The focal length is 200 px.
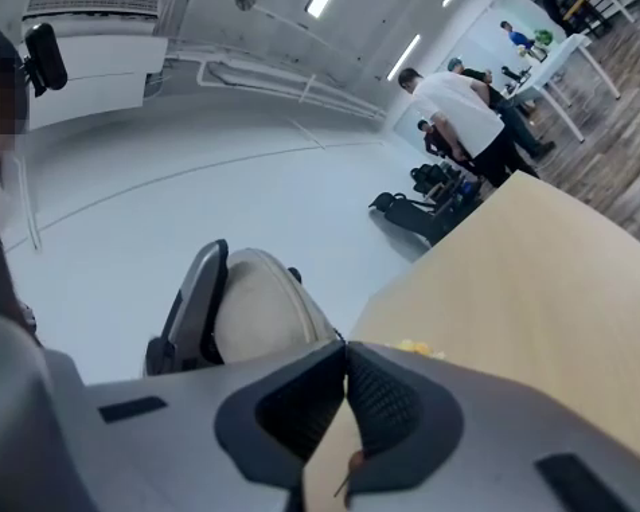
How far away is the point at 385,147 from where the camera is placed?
366.0 cm

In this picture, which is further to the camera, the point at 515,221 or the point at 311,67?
the point at 311,67

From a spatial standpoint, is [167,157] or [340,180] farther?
[340,180]

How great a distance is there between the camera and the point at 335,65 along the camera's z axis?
291.7cm

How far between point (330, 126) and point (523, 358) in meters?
3.47

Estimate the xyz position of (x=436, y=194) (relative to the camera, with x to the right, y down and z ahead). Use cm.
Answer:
(165.5, -88.0, 253.3)

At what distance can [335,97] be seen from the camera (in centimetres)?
254.4

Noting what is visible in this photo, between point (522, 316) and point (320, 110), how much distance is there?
13.530ft

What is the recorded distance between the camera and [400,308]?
69.9 cm

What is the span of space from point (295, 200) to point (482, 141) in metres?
1.45

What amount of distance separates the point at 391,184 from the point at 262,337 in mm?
2778

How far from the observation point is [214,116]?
5.472 feet

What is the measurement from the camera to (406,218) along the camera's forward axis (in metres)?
1.56

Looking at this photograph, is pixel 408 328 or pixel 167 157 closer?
pixel 408 328

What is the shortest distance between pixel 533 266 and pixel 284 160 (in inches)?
72.52

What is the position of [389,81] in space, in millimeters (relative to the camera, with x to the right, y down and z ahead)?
(1382, -3759, 3305)

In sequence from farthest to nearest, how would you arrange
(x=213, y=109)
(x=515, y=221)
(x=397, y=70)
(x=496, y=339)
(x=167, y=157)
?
(x=397, y=70) → (x=213, y=109) → (x=167, y=157) → (x=515, y=221) → (x=496, y=339)

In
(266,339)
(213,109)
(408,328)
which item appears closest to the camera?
(266,339)

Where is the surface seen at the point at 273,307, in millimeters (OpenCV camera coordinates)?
(-30, 33, 130)

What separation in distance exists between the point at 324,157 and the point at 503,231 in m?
2.02

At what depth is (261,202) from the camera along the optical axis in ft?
4.24

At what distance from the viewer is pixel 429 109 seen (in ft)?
3.66

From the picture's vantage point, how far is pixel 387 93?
12.612ft
